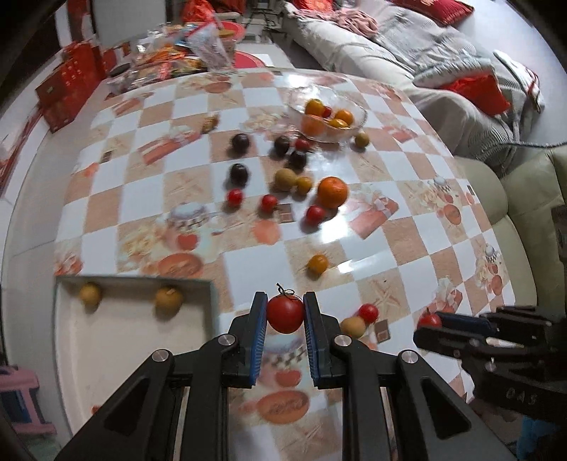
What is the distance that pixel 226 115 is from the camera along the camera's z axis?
310 mm

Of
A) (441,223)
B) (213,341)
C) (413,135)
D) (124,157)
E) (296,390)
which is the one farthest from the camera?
(413,135)

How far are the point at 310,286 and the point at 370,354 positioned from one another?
15.7cm

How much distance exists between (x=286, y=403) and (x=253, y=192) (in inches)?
9.50

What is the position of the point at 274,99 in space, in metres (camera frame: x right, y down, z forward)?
(-0.020, -0.265, 0.344)

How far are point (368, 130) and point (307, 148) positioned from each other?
16.0cm

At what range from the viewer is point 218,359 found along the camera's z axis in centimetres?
6.8

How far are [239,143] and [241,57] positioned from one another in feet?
3.081

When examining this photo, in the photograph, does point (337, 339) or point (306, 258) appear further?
point (306, 258)

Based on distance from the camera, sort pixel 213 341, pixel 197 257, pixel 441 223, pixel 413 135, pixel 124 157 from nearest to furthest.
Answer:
1. pixel 213 341
2. pixel 197 257
3. pixel 124 157
4. pixel 441 223
5. pixel 413 135

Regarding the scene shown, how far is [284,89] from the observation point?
35.9 cm

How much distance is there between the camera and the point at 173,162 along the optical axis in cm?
26.1

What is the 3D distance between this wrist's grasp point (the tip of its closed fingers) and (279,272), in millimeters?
97

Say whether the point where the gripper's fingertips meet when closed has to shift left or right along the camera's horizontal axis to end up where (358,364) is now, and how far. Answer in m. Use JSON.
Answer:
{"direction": "right", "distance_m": 0.026}

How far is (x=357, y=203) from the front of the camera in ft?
0.910

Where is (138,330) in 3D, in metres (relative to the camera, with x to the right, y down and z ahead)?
(-0.153, 0.092, 0.175)

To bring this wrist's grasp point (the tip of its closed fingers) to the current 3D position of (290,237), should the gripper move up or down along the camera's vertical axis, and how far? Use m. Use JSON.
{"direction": "up", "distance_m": 0.040}

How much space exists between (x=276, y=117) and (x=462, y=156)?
2.265ft

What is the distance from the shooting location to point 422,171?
33.3 cm

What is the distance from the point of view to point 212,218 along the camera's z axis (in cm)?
23.9

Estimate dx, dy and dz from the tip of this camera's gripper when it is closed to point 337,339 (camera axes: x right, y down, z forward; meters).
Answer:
(0.021, 0.004, -0.051)

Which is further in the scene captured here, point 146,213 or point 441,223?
point 441,223

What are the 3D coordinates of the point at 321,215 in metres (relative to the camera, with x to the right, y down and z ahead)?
(0.040, -0.030, 0.241)

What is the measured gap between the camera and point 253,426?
0.161 meters

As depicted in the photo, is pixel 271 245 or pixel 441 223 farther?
pixel 441 223

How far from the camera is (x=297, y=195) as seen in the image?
268mm

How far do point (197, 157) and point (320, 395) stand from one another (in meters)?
0.328
